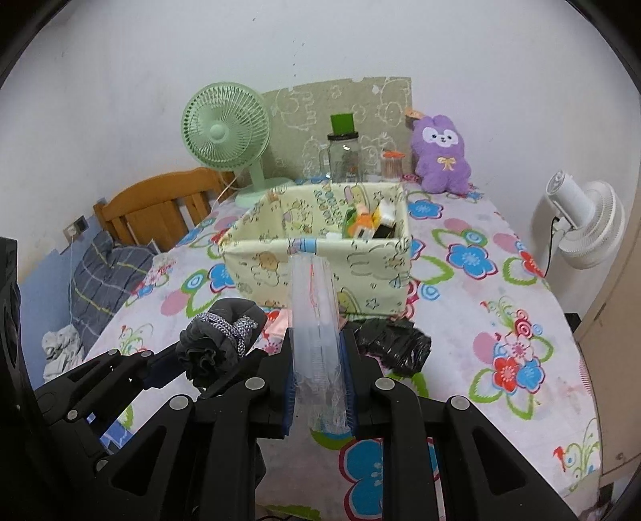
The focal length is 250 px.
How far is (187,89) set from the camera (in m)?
0.54

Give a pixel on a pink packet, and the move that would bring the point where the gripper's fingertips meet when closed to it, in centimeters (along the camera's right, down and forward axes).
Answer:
(277,325), offset (-4.8, 2.0, 14.3)

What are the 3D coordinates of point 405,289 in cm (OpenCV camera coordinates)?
(8.5, 1.4, 23.0)

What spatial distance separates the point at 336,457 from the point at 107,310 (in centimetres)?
98.8

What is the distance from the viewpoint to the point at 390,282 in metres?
0.23

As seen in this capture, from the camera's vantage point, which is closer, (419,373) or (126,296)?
(419,373)

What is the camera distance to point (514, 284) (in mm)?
258

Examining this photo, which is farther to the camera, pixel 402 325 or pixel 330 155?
pixel 330 155

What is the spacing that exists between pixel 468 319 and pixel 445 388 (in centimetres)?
9.1

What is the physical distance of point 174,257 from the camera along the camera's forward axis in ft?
1.51

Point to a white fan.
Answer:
(589, 225)

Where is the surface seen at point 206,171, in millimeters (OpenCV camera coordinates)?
(-368, -337, 700)

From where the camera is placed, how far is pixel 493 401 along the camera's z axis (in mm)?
160

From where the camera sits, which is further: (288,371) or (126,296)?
(126,296)

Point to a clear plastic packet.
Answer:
(315, 313)

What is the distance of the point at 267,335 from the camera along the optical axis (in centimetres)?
27.2

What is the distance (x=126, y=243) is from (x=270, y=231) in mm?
1182

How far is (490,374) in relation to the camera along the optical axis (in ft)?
0.60

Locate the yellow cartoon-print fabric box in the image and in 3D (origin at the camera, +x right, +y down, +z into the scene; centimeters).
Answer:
(367,270), at (4.5, -0.4, 22.5)

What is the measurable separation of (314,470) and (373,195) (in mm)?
325

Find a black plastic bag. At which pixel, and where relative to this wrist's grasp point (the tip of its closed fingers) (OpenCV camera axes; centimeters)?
[395, 347], offset (6.6, 2.7, 7.4)

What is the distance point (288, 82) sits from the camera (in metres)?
0.52
